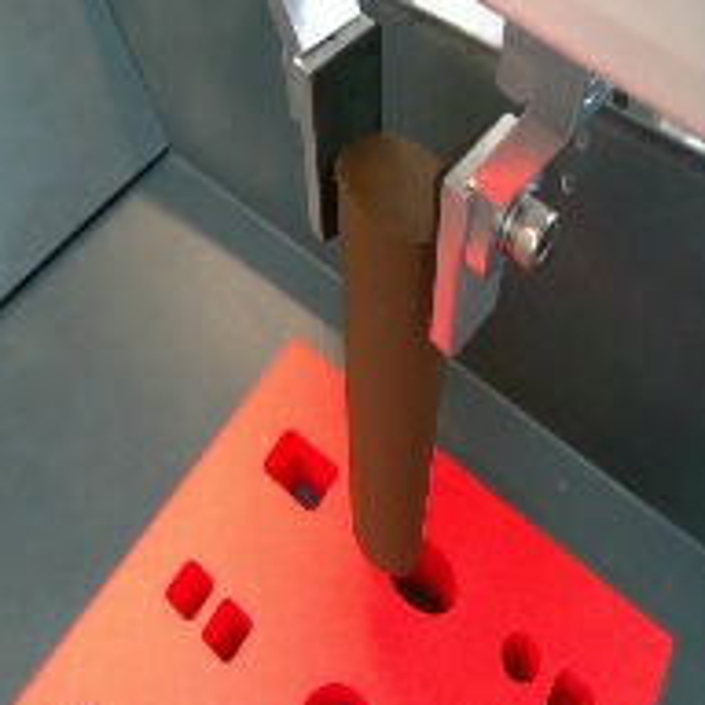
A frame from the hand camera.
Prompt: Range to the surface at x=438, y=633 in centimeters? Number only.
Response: 26.2

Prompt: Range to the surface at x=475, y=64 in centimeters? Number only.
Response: 30.5

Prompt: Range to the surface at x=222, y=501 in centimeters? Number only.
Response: 29.6

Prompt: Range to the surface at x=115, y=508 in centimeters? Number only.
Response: 35.2

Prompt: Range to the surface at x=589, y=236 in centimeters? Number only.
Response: 29.9

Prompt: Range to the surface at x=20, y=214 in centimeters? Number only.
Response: 43.6

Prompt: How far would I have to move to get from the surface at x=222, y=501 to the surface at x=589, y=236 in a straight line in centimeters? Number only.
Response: 21.8

